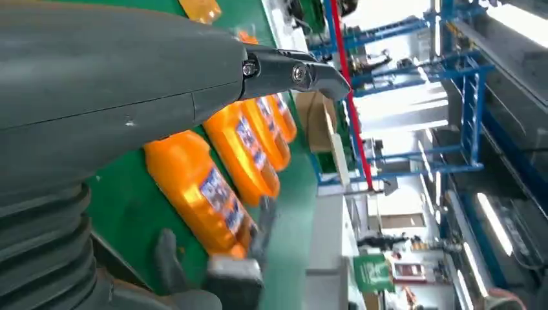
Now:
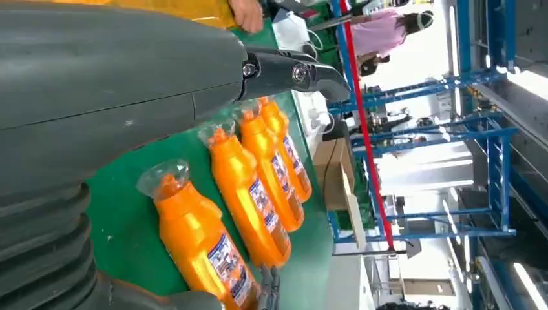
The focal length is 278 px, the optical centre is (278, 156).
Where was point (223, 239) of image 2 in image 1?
[213, 172]
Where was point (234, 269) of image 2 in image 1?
[226, 200]
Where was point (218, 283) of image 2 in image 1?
[211, 213]
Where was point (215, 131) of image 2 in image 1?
hidden
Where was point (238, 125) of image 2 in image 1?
hidden
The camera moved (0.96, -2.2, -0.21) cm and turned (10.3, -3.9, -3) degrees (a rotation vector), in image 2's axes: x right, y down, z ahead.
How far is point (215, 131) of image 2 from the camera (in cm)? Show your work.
In image 1: hidden, so can't triangulate
Depth ≈ 43.9 cm
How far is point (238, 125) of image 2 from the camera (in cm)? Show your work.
In image 1: hidden, so can't triangulate
Depth ≈ 55.7 cm
